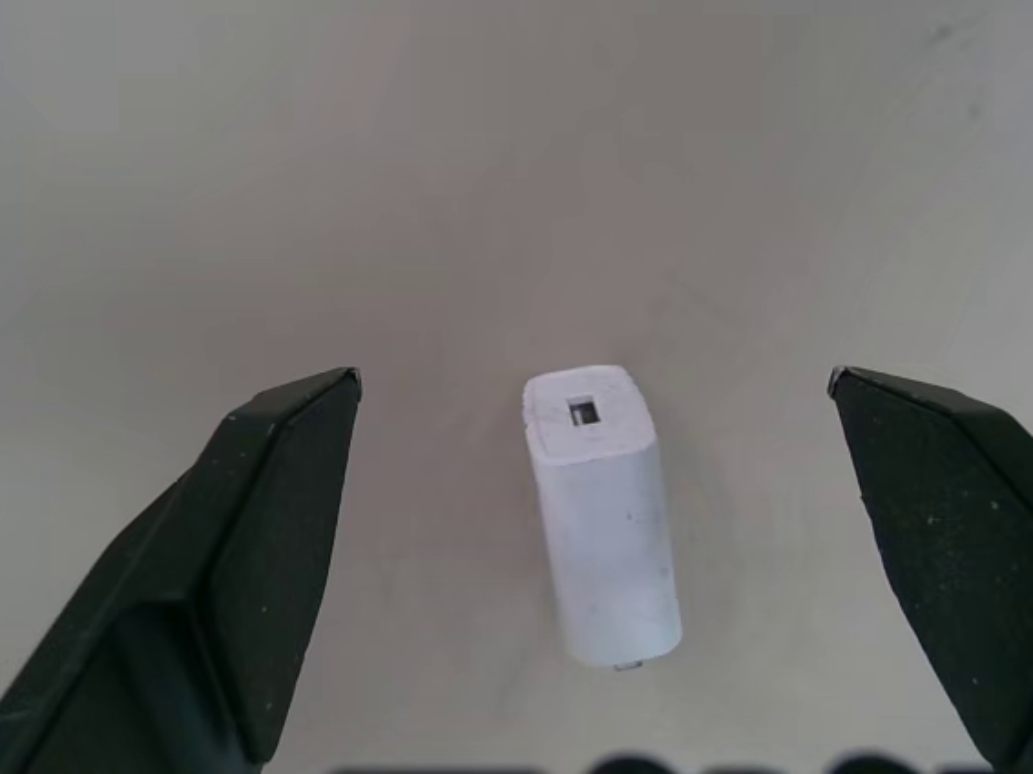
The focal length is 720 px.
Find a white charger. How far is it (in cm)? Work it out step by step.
Pixel: (603, 519)
Edge pixels: (578, 367), (633, 665)
Span in pixels = sqrt((633 - 578)^2 + (665 - 367)^2) = 303 px
Real span ≈ 5.6 cm
Depth = focal length * real span / span in pixels = 720 * 5.6 / 303 = 13.3 cm
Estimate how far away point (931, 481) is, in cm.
8.0
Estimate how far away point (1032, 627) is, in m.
0.064
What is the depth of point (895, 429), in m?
0.088
